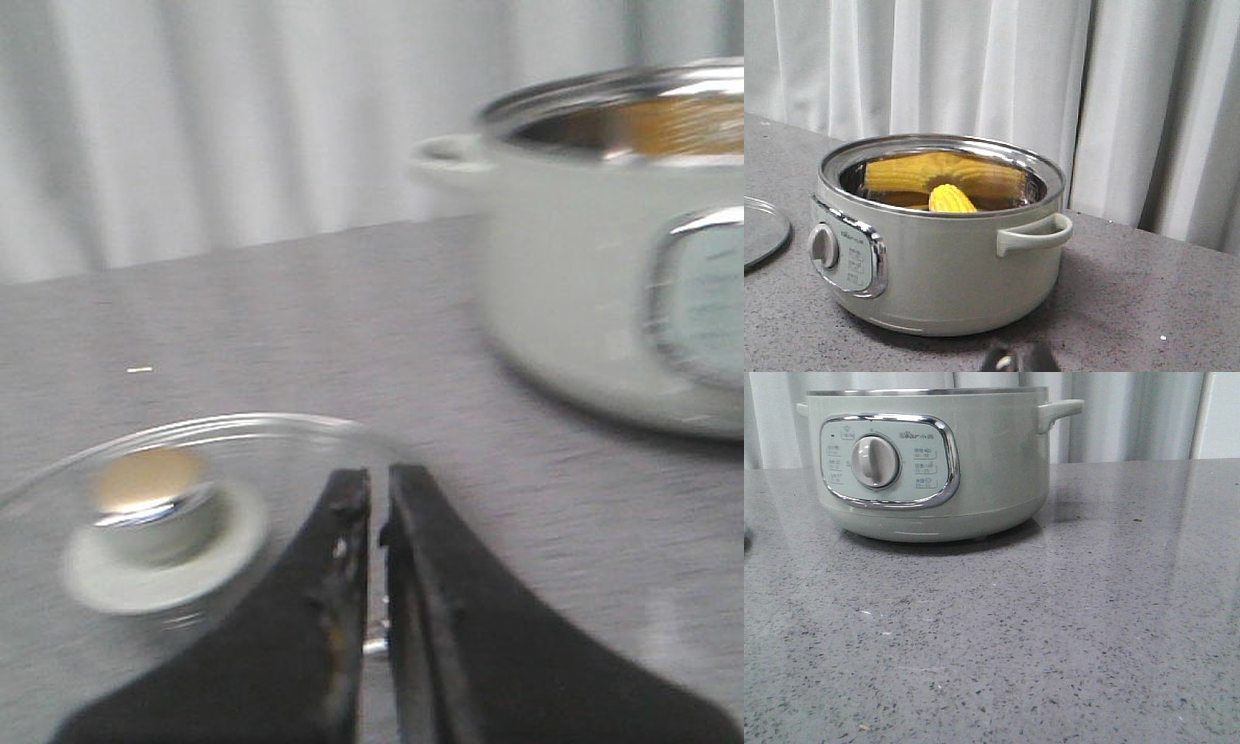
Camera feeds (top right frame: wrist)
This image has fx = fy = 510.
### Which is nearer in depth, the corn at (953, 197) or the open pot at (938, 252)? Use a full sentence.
From the camera's viewpoint, the closer of the corn at (953, 197) and the open pot at (938, 252) is the open pot.

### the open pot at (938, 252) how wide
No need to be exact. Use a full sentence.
The physical width of the open pot at (938, 252) comes out to 23 cm.

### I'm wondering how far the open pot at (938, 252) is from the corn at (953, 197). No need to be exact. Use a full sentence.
Taking depth into account, the corn at (953, 197) and the open pot at (938, 252) are 13 cm apart.

